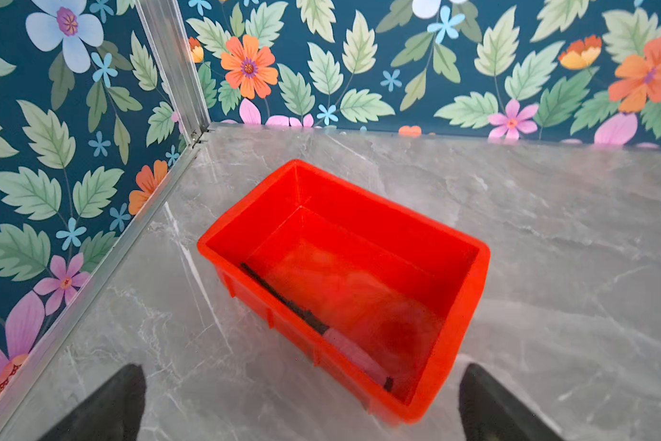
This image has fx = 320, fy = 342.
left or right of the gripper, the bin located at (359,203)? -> The side of the gripper that the bin is on is the right.
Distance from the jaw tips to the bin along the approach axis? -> Projected onto the approach axis, the distance from the fingertips to the bin comes to 19.8 centimetres.
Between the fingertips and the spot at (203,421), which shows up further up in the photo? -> The fingertips are further up in the photo.
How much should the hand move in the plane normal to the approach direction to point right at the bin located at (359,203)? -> To center the bin located at (359,203) on the tool axis, the gripper moves 4.3 centimetres to the right and 5.0 centimetres down.
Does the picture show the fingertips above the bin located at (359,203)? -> No.
